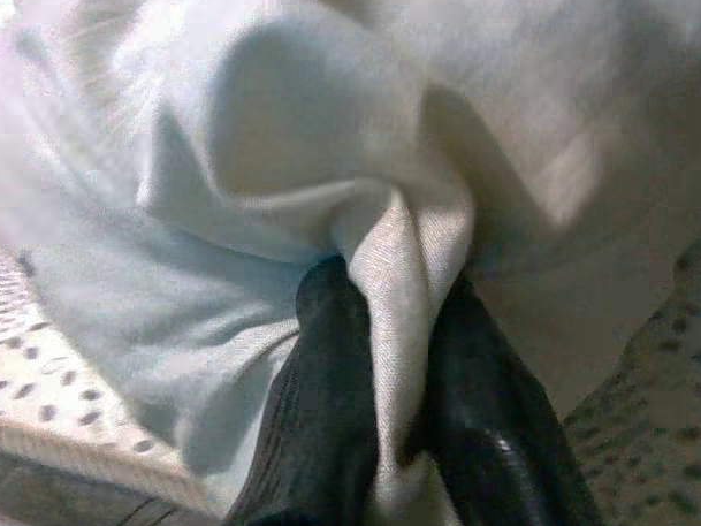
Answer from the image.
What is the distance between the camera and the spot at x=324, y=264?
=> 8.0 centimeters.
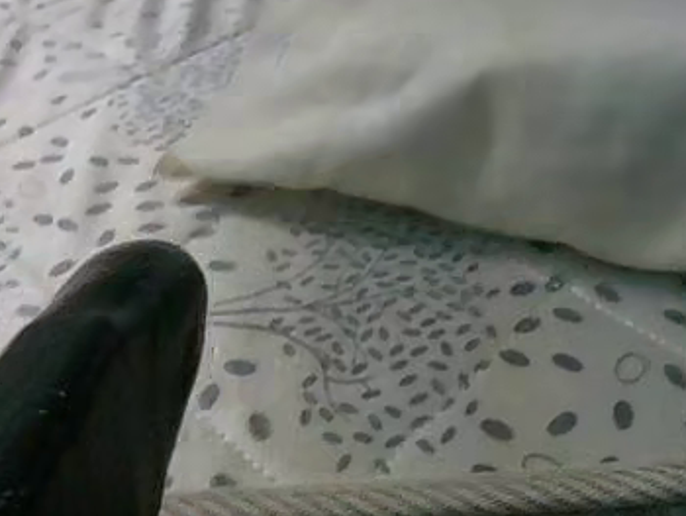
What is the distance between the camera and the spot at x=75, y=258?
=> 26.4 centimeters.
